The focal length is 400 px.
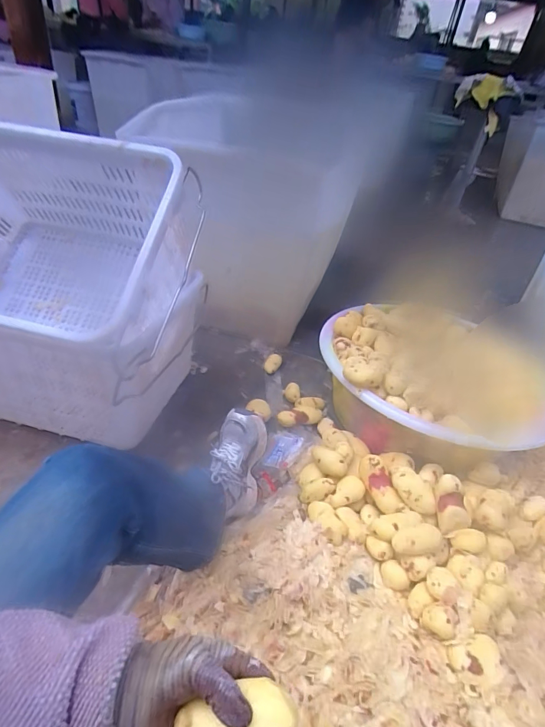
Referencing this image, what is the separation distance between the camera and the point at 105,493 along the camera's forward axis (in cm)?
45.1

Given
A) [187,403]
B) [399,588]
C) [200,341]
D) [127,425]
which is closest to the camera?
[399,588]

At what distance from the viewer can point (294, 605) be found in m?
0.74

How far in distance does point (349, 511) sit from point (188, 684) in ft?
2.19

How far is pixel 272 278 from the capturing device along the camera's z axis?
1.53 metres

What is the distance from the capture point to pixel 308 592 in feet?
2.50

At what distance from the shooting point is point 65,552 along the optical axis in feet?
1.35

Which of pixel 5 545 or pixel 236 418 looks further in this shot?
pixel 236 418

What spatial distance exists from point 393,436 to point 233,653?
78.4 centimetres

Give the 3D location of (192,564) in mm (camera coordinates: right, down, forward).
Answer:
(-144, 362, 713)

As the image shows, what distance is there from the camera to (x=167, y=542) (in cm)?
58.7

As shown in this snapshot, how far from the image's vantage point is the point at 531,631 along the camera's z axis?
29.38 inches

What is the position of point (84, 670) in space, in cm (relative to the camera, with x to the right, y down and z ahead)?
(-14.6, 23.8, 30.6)

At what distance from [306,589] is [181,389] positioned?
69.9 cm

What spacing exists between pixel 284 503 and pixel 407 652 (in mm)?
362

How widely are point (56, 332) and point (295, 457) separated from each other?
0.64 meters

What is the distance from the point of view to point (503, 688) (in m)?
0.60

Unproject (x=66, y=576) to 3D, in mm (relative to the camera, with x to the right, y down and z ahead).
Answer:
(-218, 225, 418)

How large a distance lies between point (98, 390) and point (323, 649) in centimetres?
66.7

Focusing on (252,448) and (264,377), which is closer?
(252,448)

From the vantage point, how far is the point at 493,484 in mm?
979

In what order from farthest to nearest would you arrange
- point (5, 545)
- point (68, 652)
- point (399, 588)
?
point (399, 588) → point (5, 545) → point (68, 652)

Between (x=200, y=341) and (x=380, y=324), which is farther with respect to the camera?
(x=200, y=341)
